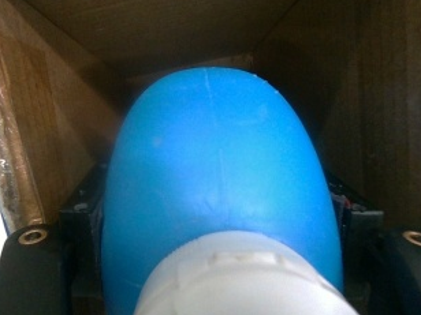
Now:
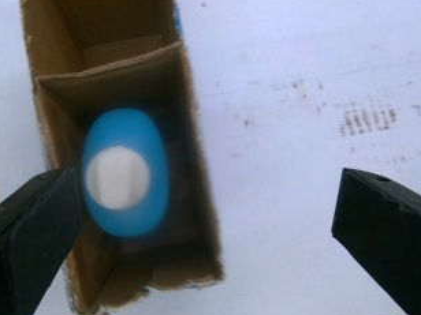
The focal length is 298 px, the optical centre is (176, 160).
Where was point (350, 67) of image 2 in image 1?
out of view
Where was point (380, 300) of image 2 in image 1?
out of view
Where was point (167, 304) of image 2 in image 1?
out of view
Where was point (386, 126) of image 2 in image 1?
out of view
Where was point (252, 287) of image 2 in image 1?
out of view
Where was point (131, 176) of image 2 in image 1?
out of view
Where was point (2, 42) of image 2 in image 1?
out of view
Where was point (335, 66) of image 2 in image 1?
out of view
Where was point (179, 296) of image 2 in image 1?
out of view
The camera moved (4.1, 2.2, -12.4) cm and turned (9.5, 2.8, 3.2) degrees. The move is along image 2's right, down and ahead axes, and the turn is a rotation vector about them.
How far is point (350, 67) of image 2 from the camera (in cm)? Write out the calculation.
Same point in image 1: out of view, so can't triangulate
Depth ≈ 36.3 cm
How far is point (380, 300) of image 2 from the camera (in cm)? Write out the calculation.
Same point in image 1: out of view, so can't triangulate
Depth ≈ 34.4 cm
